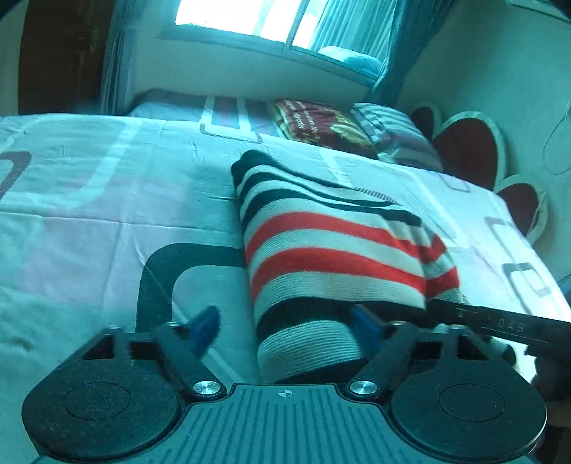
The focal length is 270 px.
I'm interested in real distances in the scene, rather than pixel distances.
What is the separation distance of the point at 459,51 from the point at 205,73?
191.8cm

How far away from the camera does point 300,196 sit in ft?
0.713

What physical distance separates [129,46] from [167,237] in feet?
5.545

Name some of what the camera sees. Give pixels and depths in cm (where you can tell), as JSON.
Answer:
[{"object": "bed sheet", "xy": [106, 213], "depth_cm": 21.1}, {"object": "pillow", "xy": [396, 135], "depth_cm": 132.3}, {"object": "striped knit garment", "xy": [321, 250], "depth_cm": 17.5}, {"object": "window", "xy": [271, 21]}, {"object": "red headboard", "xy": [468, 150], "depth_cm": 136.3}, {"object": "dark red folded blanket", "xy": [317, 123], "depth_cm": 124.6}]

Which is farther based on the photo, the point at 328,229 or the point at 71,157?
the point at 71,157

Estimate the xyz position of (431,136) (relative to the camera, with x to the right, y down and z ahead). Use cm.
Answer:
(108.5, -82.6, 165.5)

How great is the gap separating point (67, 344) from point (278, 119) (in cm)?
148.6

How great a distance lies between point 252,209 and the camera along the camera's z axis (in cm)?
21.9

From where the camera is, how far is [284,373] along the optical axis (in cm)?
12.1

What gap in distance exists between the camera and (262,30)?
1.407m

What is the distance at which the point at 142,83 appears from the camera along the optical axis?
51.84 inches

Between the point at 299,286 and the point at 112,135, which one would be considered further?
the point at 112,135

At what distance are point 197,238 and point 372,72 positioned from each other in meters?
2.322

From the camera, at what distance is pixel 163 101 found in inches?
48.96

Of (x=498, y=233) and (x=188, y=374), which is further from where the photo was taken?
(x=498, y=233)

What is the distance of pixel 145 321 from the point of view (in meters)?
0.158

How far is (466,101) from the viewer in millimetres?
1381

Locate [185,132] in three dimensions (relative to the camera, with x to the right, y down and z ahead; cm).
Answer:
(-15.9, -18.0, 37.0)
